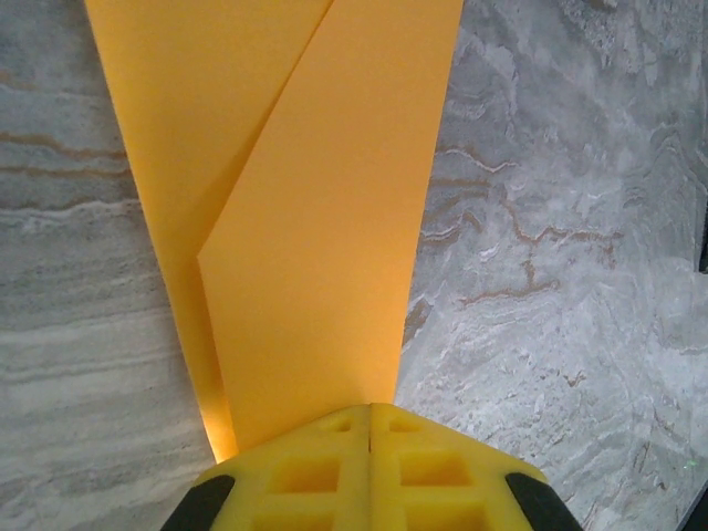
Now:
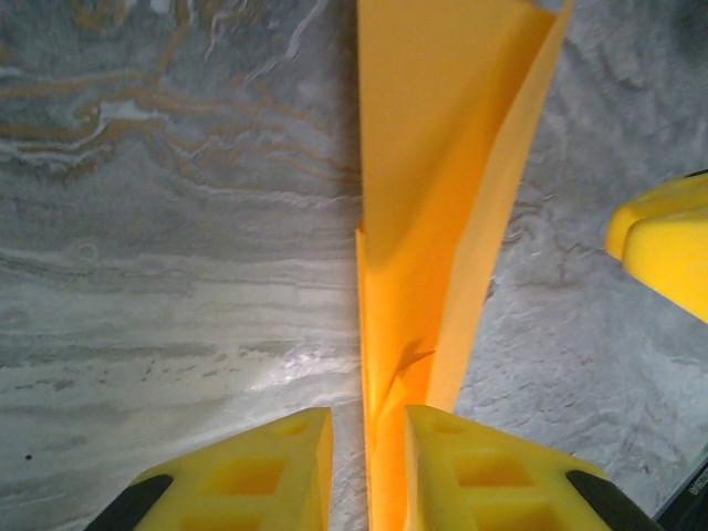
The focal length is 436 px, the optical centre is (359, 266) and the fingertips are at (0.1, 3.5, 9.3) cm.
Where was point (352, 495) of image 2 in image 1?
out of view
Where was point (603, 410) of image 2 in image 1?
[604, 435]
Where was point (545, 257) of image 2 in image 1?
[503, 254]
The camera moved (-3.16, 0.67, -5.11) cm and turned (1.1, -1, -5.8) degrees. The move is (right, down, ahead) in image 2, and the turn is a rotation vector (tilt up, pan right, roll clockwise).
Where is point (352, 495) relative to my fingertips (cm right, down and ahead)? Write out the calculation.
Same point in image 1: out of view, so can't triangulate
Depth ≈ 13.0 cm
Right of the camera = (x − centre x) × depth / focal length = (352 − 359) × 13.0 / 436 = -0.2 cm
Down from the camera = (y − centre y) × depth / focal length = (495 − 266) × 13.0 / 436 = 6.8 cm
Offset = (right, down, depth) − fingertips = (-0.2, 6.8, 13.0) − (0.1, 3.5, 9.3) = (-0.3, 3.3, 3.7) cm
Would the fingertips close on that exact spot? no
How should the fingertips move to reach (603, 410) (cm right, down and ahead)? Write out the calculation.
Same point in image 1: (604, 435)
Lens distortion: small
Corrected for the turn = (604, 435) rotated by (-1.1, 1, 5.8) degrees = (597, 471)
Shift in y = 471 − 410 = 61 px
Pixels from centre = 471 − 266 = 205 px
Depth = (focal length × move down − pixels from centre × move ahead) / shift = (436 × 0.67 − 205 × (-5.11)) / 61 = (292.12 − (-1047.55)) / 61 = 1339.67 / 61 = 22.0 cm
Right of the camera ≈ 12.5 cm
Down from the camera ≈ 7.4 cm
Offset = (right, down, depth) − fingertips = (12.5, 7.4, 22.0) − (0.1, 3.5, 9.3) = (12.4, 3.9, 12.7) cm
Would the fingertips close on that exact spot? no
